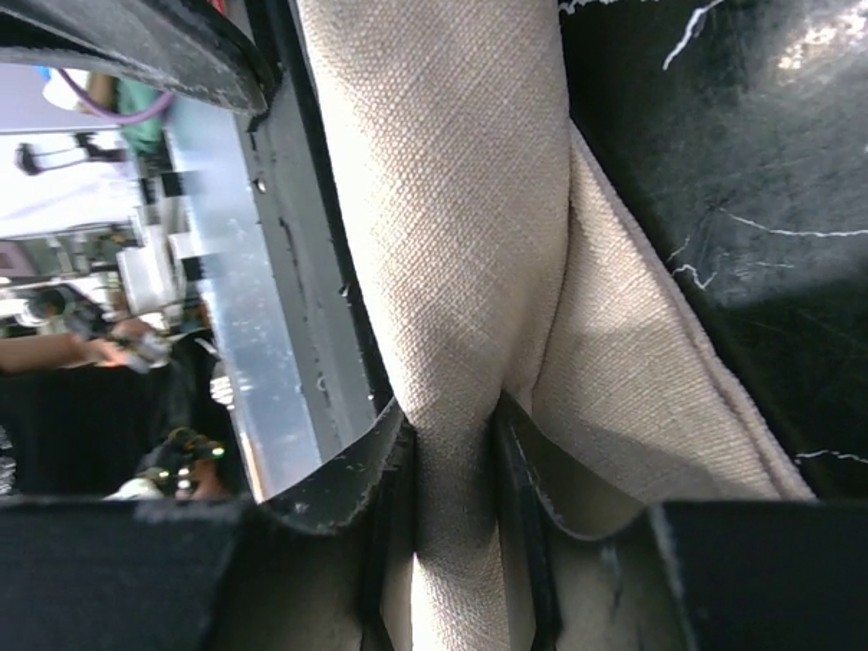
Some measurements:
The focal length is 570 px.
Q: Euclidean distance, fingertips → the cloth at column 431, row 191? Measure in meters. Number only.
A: 0.064
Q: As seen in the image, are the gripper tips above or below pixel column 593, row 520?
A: above
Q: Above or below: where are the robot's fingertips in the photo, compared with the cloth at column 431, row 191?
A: below
